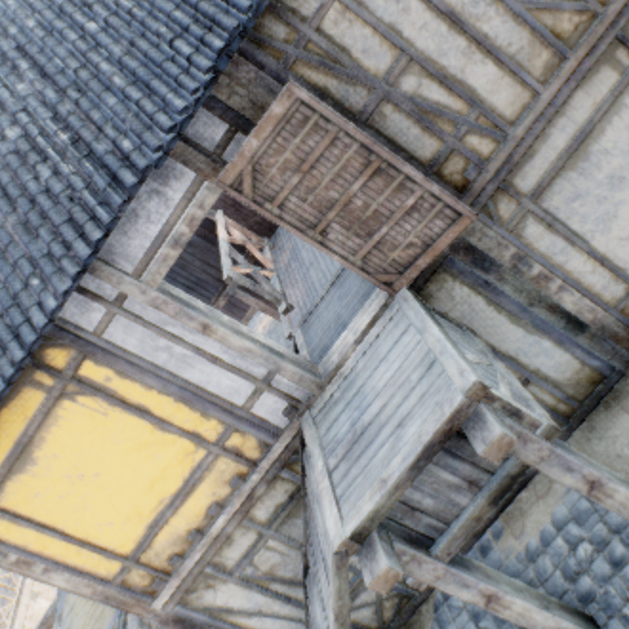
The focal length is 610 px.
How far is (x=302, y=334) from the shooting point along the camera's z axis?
818cm

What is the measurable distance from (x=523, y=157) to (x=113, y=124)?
13.0 ft

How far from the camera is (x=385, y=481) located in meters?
5.14

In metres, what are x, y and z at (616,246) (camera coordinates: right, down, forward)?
(3.30, -0.77, 6.70)

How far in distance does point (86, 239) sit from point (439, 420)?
10.7ft

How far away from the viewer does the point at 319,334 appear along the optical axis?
25.6ft

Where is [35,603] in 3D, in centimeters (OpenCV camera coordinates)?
(-1172, 1184, 2719)

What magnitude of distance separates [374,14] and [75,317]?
4.03 m

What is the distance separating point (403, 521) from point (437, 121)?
360cm

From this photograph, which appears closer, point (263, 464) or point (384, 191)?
point (384, 191)

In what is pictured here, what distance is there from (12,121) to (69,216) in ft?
4.88

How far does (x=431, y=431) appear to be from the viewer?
4942mm

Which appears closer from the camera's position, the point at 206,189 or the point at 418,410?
the point at 418,410

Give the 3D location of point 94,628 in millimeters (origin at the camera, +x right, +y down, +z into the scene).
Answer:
(-2991, 4159, 8855)

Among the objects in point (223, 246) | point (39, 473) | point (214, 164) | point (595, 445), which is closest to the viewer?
point (214, 164)

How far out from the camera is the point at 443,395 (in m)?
5.05

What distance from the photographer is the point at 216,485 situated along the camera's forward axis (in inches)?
282

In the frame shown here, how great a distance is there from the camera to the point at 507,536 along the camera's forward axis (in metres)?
7.84

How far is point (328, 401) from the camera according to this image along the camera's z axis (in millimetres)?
6562

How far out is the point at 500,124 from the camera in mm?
5802

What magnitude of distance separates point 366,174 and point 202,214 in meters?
1.59

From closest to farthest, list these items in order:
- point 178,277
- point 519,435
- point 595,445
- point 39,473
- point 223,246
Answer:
1. point 519,435
2. point 39,473
3. point 595,445
4. point 223,246
5. point 178,277

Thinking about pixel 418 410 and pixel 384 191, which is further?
pixel 384 191
